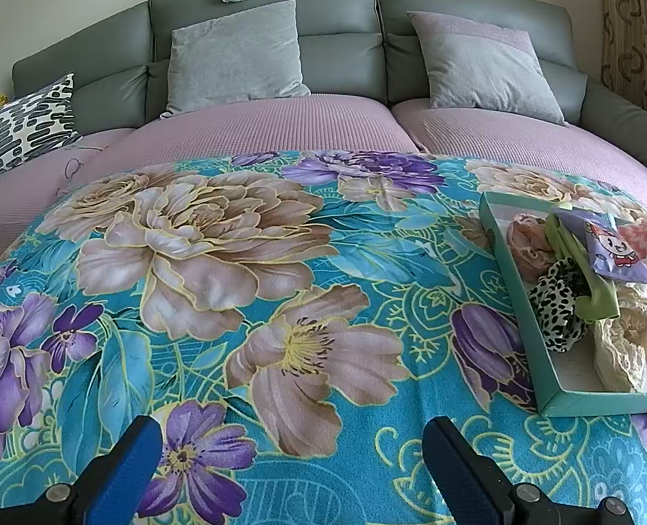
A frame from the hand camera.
Input: depth check: the grey sofa at 349,43 vs the tray at 550,388, which is farther
Tell me briefly.
Output: the grey sofa
Input: depth check: the spot at pixel 104,483 vs the spot at pixel 101,313, which is farther
Tell me briefly.
Output: the spot at pixel 101,313
Input: depth check: the spot at pixel 121,306 vs the spot at pixel 14,458, which is farther
Tell me briefly.
Output: the spot at pixel 121,306
Input: depth check: the spot at pixel 253,316 vs the spot at pixel 14,249, which is farther
Tell me briefly.
Output: the spot at pixel 14,249
Input: What's the depth of the spot at pixel 371,357 in this frame? Tell me briefly.
Output: Approximately 8.3in.
